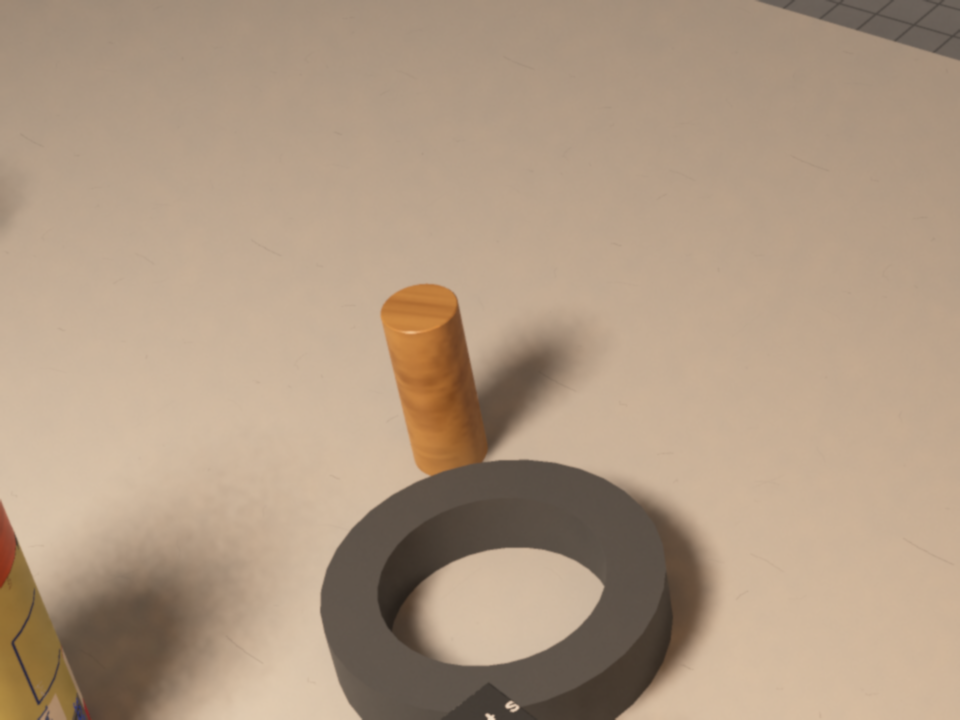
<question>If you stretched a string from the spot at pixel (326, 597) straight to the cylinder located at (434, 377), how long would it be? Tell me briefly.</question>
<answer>90 mm or so.</answer>
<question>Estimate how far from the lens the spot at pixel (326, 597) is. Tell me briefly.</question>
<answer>693 mm from the camera.</answer>
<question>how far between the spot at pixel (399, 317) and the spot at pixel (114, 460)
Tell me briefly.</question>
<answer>Looks like 143 mm.</answer>
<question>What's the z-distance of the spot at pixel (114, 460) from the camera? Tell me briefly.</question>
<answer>Its depth is about 801 mm.</answer>
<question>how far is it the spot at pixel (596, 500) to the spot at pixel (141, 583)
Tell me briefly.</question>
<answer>Approximately 167 mm.</answer>
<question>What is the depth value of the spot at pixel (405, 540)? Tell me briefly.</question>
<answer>I'd estimate 710 mm.</answer>
